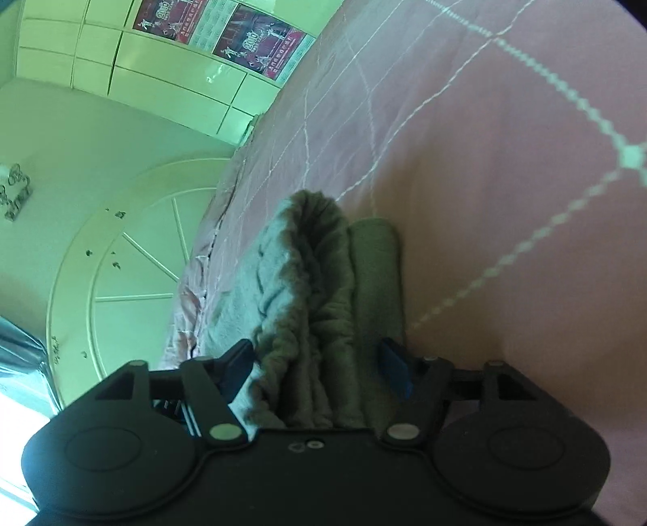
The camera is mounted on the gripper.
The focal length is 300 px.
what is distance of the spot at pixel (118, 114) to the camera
5.1ft

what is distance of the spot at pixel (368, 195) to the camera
0.8ft

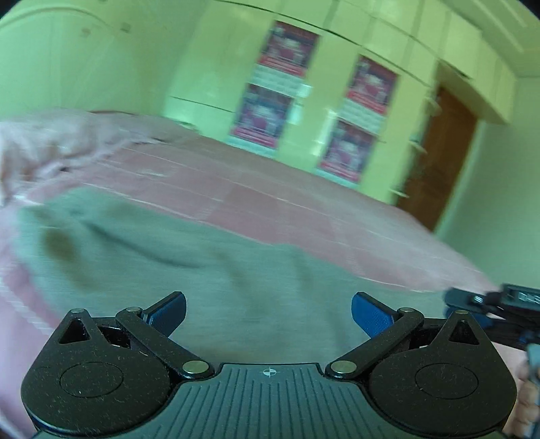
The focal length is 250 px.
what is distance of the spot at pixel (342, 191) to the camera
4.0ft

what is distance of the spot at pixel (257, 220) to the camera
1.6ft

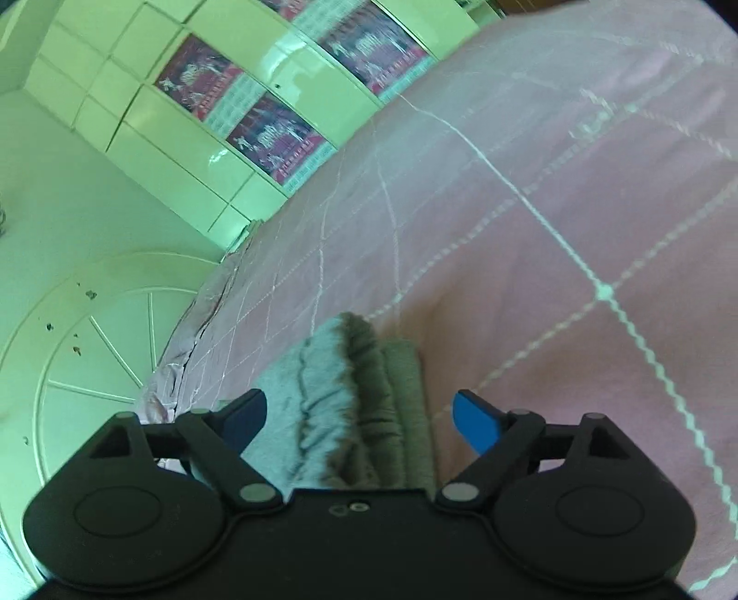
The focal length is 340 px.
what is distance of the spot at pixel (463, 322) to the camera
0.8ft

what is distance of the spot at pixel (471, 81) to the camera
1.8ft

